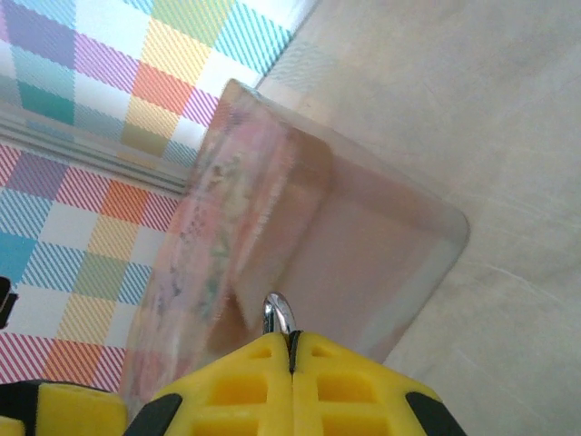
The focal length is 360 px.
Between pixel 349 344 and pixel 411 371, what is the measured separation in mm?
29

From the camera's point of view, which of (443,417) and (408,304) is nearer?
(443,417)

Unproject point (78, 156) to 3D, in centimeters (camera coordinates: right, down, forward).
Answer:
(-45.1, -13.6, 76.9)

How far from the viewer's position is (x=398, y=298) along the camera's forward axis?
146 mm

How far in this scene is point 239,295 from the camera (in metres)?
0.120

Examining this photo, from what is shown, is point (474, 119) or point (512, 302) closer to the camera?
point (512, 302)

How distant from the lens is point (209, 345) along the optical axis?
12.7cm

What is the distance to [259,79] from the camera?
1.751 feet

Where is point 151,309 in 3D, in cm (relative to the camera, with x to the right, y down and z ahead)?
(-9.3, 6.2, 24.4)

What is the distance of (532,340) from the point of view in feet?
0.372

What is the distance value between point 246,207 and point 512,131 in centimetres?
11.0

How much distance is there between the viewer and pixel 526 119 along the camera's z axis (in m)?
0.137

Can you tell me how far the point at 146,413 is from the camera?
0.059m

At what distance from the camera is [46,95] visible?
64.0 centimetres

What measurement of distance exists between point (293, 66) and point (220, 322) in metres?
0.352

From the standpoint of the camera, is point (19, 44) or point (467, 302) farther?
point (19, 44)

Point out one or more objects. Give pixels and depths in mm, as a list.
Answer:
- padlock (279, 313): 102 mm

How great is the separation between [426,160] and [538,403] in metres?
0.112
